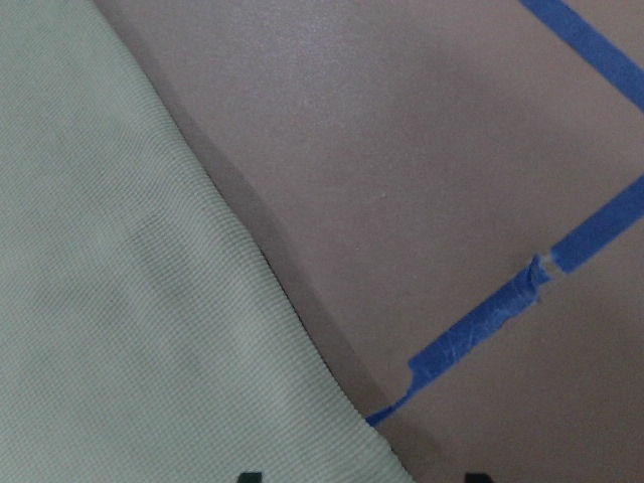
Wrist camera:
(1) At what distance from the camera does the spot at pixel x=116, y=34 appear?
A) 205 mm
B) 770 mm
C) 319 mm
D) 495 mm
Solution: A) 205 mm
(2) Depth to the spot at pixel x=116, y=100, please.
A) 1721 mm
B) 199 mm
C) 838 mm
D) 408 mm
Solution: B) 199 mm
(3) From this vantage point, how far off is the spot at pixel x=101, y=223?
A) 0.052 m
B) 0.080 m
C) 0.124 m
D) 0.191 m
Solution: D) 0.191 m
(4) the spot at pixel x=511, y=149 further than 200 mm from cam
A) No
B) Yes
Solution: A) No
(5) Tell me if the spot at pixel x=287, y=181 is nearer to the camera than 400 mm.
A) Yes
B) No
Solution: A) Yes
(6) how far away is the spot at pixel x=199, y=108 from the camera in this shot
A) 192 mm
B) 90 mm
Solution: A) 192 mm
